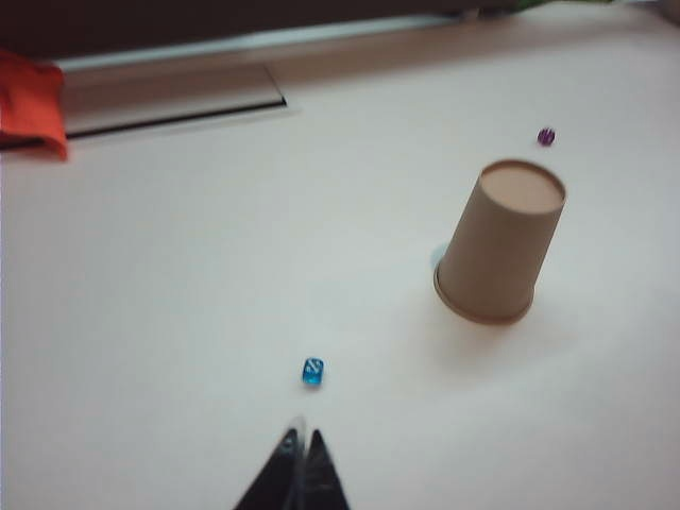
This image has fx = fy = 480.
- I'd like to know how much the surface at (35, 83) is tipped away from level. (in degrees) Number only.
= 21
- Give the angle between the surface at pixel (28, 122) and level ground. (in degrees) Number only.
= 9
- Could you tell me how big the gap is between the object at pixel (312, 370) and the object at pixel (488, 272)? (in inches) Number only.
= 4
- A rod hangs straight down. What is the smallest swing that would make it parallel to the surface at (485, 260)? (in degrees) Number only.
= 4
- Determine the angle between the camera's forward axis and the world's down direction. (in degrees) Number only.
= 43
